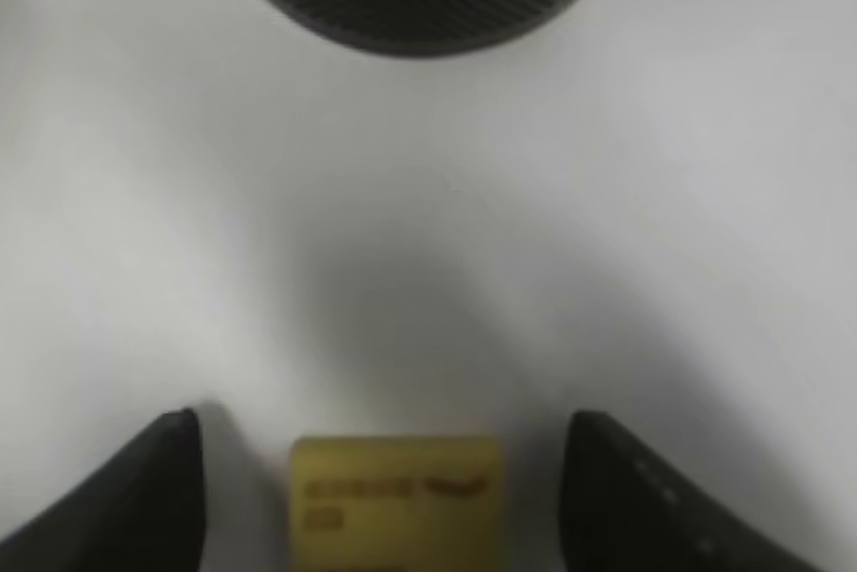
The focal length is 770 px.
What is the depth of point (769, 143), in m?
0.12
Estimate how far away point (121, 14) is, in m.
0.12
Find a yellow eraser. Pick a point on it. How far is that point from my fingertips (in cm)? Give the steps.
Where the fingertips would meet: at (379, 486), depth ≈ 12.0 cm
Yellow eraser: at (396, 516), depth ≈ 11.1 cm
Forward = object depth − fingertip depth = 11.1 − 12.0 = -0.9 cm
Right of the fingertips ≈ 0.2 cm
Down from the fingertips ≈ 0.2 cm
Straight-line distance = √(forward² + right² + down²) = √((-0.9)² + 0.2² + 0.2²) = 0.9 cm
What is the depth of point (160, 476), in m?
0.10
